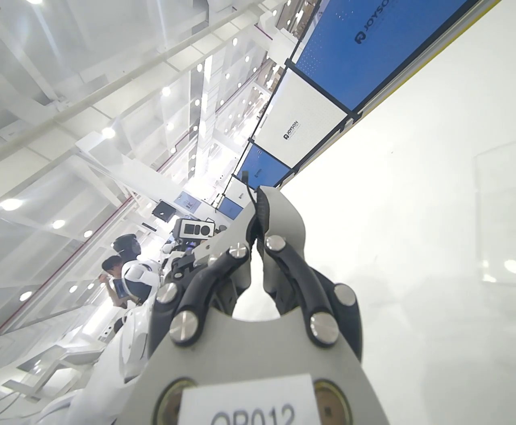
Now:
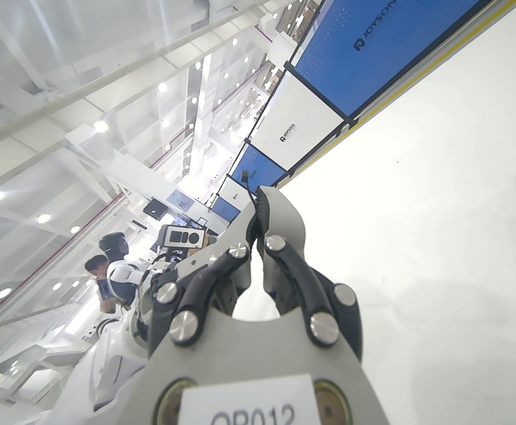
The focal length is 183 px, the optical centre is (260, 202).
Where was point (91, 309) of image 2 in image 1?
[106, 310]
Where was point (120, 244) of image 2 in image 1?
[133, 245]
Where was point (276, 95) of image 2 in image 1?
[278, 93]
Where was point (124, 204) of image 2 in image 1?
[133, 208]
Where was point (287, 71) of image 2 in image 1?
[288, 69]
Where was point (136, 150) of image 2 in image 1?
[143, 154]
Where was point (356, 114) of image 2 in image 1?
[359, 108]
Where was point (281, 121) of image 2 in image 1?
[284, 119]
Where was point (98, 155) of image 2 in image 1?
[107, 160]
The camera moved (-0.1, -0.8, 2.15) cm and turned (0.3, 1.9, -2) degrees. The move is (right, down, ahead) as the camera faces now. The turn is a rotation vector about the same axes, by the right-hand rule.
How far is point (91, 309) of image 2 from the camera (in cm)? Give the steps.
Same point in image 1: (106, 310)
Lens distortion: too large to triangulate
Depth ≈ 614.6 cm
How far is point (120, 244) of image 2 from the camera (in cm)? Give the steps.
Same point in image 1: (133, 245)
Lens distortion: small
With the camera's turn undone = (133, 245) rotated by (-0.3, -1.9, 2) degrees = (122, 242)
Disparity in x = 122 - 120 = 2 px, too small to triangulate
Depth ≈ 149.8 cm
